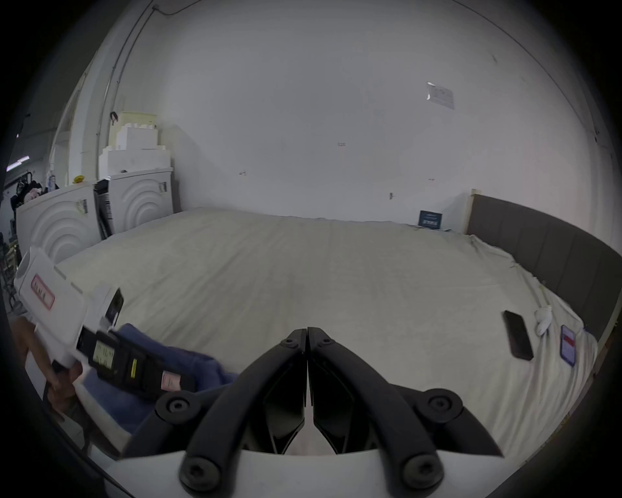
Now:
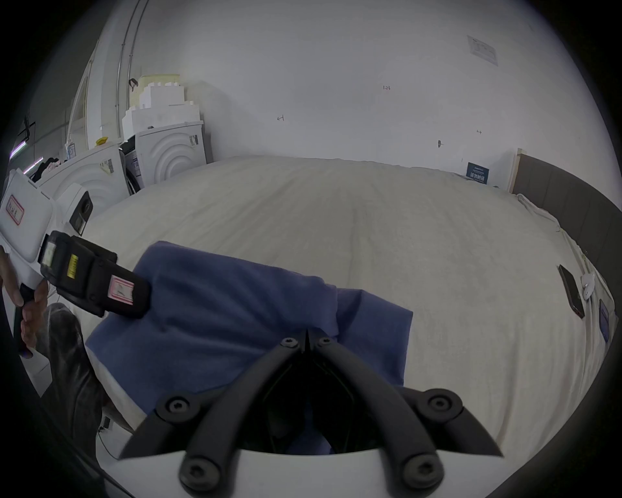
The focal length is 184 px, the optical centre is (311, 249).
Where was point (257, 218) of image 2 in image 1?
[201, 297]
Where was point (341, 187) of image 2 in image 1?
[279, 261]
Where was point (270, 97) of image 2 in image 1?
[235, 151]
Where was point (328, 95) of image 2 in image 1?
[287, 153]
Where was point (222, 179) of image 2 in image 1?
[181, 242]
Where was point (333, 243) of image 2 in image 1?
[253, 327]
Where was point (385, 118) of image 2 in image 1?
[339, 174]
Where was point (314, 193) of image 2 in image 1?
[252, 270]
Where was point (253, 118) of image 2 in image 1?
[218, 170]
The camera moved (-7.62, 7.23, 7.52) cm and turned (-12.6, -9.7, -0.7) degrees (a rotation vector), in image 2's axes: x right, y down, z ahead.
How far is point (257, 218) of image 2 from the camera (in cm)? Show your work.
Match in image 1: (201, 297)
Lens distortion: too large to triangulate
Depth by eye ≈ 30.6 cm
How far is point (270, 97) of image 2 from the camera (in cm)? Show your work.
Match in image 1: (235, 151)
Lens distortion: too large to triangulate
Depth by eye ≈ 89.9 cm
